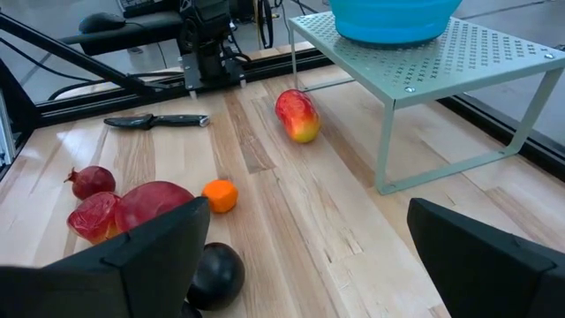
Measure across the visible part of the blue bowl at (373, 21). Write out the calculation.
True size ≈ 13.1 cm
Edge pixels: (335, 22), (448, 22)
Size in the image = 448 - 335 = 113 px
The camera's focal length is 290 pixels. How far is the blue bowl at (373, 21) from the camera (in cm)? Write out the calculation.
Depth = focal length * true size / size in the image = 290 * 13.1 / 113 = 33.6 cm
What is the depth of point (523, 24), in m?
2.914
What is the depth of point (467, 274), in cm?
7.7
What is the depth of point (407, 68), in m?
0.314
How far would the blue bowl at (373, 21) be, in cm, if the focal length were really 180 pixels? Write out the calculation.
Depth = focal length * true size / size in the image = 180 * 13.1 / 113 = 20.9 cm
